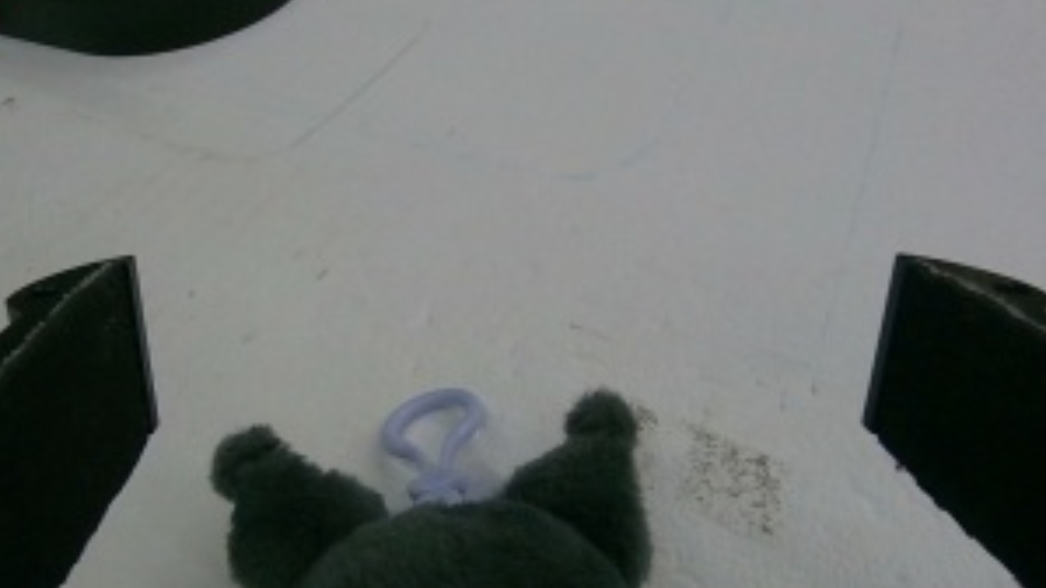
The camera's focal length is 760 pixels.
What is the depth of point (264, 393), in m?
0.219
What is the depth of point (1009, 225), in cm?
23.3
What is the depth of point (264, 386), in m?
0.221
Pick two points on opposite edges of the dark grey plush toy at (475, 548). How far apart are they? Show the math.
True size ≈ 8.3 cm
Opposite edges: (232, 575), (649, 529)
Apparent size = √((649 − 232)² + (575 − 529)²) = 420 px
